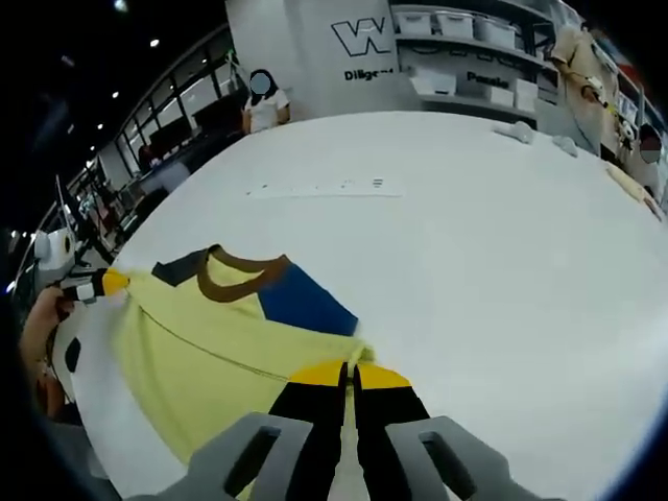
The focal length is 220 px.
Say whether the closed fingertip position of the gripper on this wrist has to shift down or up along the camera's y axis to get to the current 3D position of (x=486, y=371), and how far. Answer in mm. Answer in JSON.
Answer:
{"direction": "down", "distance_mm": 21}

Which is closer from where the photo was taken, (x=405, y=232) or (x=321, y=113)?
(x=405, y=232)

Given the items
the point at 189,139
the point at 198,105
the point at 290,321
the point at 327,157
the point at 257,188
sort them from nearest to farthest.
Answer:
the point at 290,321, the point at 257,188, the point at 327,157, the point at 189,139, the point at 198,105

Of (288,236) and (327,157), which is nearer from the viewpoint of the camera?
(288,236)

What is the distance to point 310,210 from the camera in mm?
277

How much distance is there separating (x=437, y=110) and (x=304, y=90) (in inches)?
56.86

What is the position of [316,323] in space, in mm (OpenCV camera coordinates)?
(-23, 47, 164)

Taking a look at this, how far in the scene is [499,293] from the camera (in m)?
0.153

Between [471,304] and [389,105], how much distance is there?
240.7 cm

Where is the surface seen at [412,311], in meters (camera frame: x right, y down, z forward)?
(0.051, 0.038, 0.162)

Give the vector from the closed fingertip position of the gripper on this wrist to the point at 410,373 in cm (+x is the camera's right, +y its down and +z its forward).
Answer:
(3.2, 1.9, 0.3)

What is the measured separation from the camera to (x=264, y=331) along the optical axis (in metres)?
0.163

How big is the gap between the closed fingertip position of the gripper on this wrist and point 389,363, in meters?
0.026

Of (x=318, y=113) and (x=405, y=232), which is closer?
(x=405, y=232)

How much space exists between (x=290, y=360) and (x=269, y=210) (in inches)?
8.81

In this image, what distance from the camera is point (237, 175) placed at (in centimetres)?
44.6

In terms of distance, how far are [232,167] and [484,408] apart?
2.246 feet

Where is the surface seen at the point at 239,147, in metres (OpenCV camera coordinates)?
(-0.405, -0.434, 0.685)

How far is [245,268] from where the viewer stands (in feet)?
0.729

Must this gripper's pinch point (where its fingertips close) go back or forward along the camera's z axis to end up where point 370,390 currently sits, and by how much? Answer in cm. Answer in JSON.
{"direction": "back", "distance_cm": 5.0}

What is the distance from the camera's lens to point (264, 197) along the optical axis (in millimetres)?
331

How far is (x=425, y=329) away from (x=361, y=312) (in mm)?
51

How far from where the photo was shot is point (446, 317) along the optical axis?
152mm

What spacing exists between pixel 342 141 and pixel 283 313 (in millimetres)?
433

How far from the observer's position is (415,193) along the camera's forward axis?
26.6 centimetres

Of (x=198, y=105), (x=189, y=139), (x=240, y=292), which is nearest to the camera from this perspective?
(x=240, y=292)

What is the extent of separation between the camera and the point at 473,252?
188 millimetres
